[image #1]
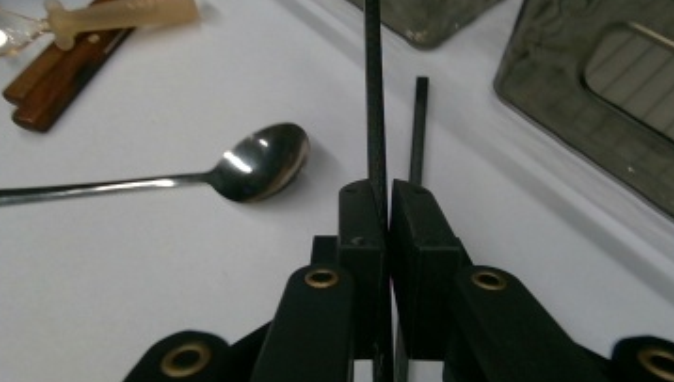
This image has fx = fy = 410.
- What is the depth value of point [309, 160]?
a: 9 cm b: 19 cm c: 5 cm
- b: 19 cm
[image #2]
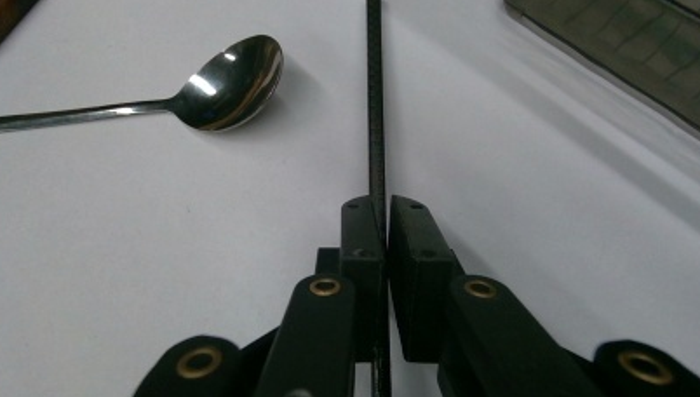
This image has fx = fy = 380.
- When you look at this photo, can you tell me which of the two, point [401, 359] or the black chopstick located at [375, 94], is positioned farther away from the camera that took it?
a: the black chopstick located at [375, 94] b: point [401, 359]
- a: the black chopstick located at [375, 94]
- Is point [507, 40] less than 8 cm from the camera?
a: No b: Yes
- a: No
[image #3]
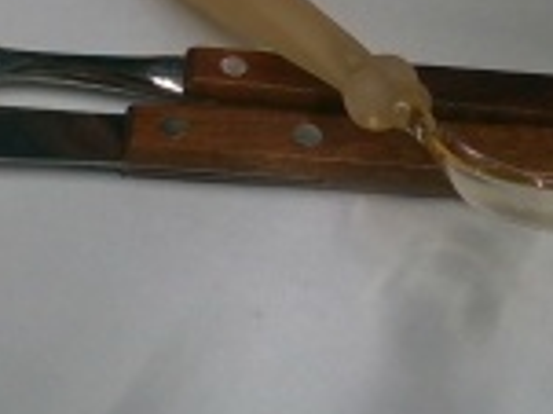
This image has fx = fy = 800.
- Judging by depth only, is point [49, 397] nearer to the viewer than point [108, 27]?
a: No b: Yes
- b: Yes
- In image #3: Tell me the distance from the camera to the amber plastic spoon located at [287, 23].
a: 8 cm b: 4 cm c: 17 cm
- c: 17 cm
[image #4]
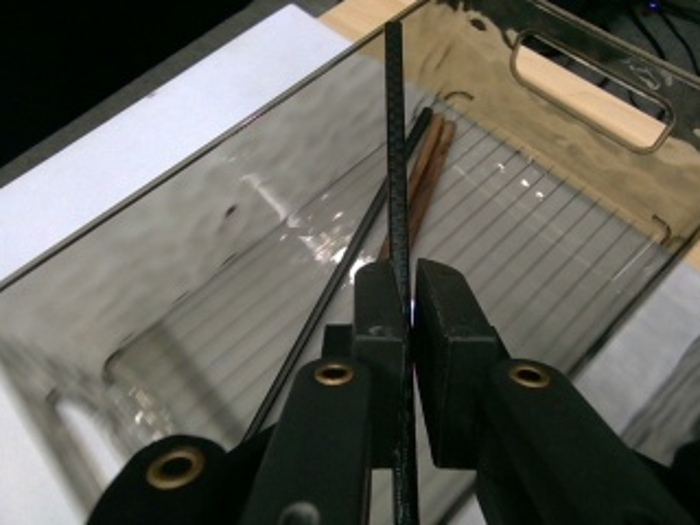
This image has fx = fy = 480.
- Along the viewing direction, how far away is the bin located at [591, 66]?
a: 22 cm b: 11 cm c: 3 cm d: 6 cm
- a: 22 cm
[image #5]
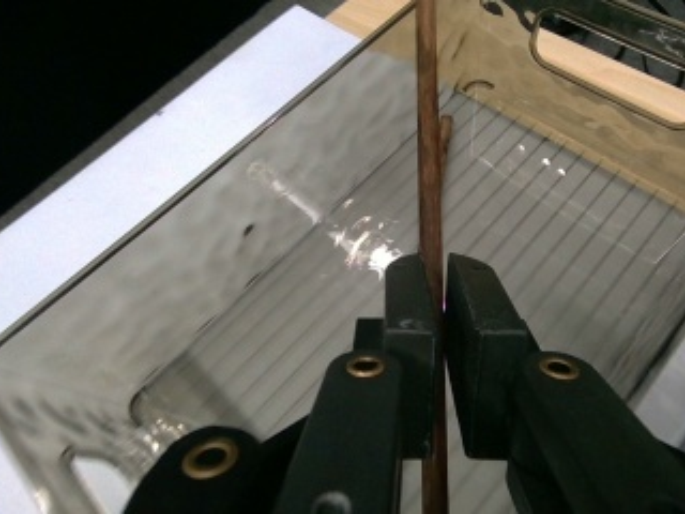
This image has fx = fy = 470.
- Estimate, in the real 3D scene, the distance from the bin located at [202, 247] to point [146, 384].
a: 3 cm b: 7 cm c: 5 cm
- b: 7 cm
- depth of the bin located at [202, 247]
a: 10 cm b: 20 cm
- b: 20 cm
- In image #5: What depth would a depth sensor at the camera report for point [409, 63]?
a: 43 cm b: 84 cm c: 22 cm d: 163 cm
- c: 22 cm
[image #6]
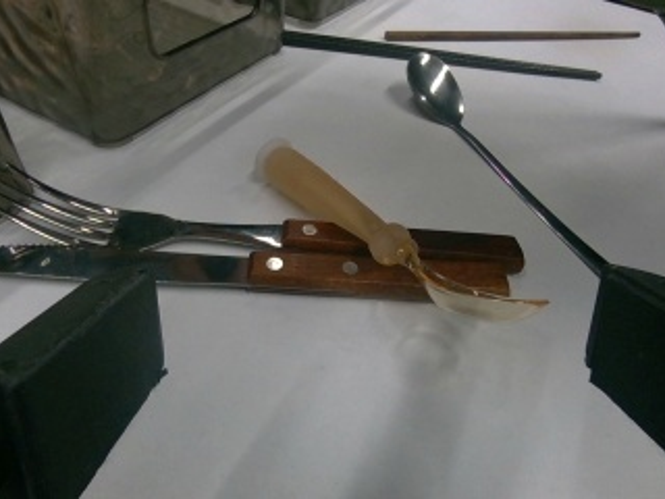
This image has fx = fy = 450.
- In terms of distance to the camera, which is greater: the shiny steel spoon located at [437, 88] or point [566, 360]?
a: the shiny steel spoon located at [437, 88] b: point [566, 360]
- a: the shiny steel spoon located at [437, 88]
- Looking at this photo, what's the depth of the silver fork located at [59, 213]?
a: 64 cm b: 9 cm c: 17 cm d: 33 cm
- c: 17 cm
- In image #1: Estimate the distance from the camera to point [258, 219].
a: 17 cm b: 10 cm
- a: 17 cm
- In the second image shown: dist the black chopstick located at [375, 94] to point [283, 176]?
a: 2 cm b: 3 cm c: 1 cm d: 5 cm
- d: 5 cm
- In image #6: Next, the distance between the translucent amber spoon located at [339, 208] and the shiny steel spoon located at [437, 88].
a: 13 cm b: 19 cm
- a: 13 cm
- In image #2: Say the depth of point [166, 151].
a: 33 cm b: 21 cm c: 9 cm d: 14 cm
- d: 14 cm
